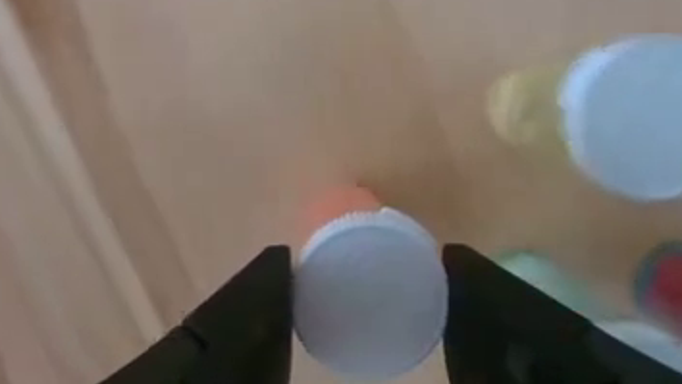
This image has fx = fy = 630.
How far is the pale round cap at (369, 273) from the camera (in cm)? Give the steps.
Real size ≈ 2.6 cm
Opposite edges: (369, 213), (369, 379)
Apparent size = 379 - 213 = 166 px
Distance = focal length × real size / apparent size = 630 × 2.6 / 166 = 9.9 cm
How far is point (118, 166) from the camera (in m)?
0.168
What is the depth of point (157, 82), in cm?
16.5
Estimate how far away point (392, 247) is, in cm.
9.7
